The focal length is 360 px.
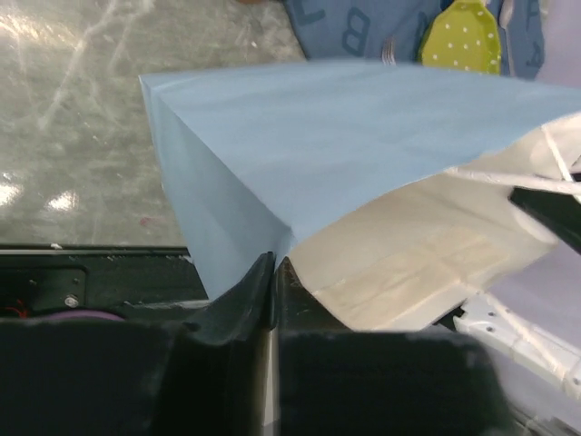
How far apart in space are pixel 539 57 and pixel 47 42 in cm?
83.0

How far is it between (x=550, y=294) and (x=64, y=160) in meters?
0.848

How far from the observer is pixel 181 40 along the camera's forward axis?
0.382m

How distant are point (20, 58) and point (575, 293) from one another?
0.903 m

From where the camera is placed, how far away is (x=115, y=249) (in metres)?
0.406

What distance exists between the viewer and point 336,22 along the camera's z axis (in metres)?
0.455

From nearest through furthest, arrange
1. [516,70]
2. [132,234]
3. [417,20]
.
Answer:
[132,234] → [417,20] → [516,70]

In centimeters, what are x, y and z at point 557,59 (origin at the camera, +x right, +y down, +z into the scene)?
(53.5, -32.0, 70.1)

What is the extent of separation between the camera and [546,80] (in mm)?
717

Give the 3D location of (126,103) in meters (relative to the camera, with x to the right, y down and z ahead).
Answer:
(-0.172, -0.124, 0.373)

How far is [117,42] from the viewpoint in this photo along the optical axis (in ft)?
1.164

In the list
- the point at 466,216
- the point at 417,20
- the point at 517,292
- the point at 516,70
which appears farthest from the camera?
the point at 517,292

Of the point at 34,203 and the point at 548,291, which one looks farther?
the point at 548,291

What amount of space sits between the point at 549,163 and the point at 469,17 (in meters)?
0.474

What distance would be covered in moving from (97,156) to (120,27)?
132 mm

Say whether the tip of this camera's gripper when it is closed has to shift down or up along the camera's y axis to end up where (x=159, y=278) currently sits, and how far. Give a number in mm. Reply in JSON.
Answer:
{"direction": "down", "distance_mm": 54}

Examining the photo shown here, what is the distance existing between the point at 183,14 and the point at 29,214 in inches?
10.37

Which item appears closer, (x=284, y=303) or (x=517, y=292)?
(x=284, y=303)

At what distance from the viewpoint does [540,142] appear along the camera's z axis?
8.44 inches

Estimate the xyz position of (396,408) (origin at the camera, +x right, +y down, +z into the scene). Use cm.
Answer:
(0.9, 1.6, 2.9)

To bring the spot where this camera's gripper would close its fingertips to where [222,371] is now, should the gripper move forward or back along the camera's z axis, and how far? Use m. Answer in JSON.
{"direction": "back", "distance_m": 0.101}

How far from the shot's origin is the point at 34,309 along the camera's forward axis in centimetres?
37.4

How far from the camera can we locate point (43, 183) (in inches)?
13.99

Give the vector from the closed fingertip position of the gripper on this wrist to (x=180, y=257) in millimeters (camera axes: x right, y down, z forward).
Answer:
(-131, 29, 296)

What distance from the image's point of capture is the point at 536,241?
0.758 feet

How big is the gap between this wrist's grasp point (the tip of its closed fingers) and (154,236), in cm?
31.6

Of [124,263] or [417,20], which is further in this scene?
[417,20]
